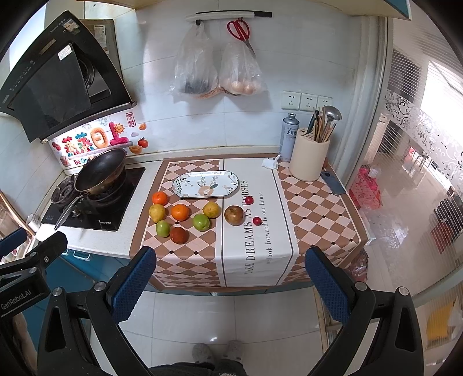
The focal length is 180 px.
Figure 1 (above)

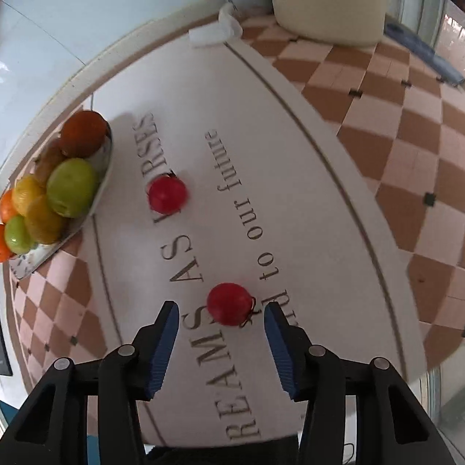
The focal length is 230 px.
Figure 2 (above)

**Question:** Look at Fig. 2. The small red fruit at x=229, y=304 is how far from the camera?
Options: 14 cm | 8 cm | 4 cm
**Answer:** 14 cm

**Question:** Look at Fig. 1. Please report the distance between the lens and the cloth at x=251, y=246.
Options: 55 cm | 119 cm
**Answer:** 55 cm

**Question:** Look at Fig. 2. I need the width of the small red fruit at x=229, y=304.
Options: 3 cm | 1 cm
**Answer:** 3 cm

